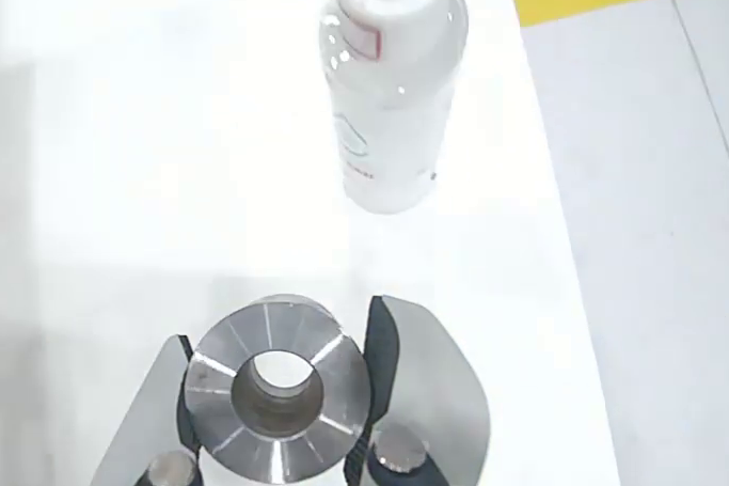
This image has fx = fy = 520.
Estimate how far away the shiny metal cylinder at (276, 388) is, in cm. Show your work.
True span ≈ 3.8 cm
Endpoints: (241, 308), (314, 474)
Span in the image = √((314 − 241)² + (474 − 308)²) = 181 px
Distance from the camera = focal length × true span ÷ span in the image = 520 × 3.8 ÷ 181 = 10.9 cm
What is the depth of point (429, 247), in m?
0.227
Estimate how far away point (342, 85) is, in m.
0.138
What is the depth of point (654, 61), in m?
0.799
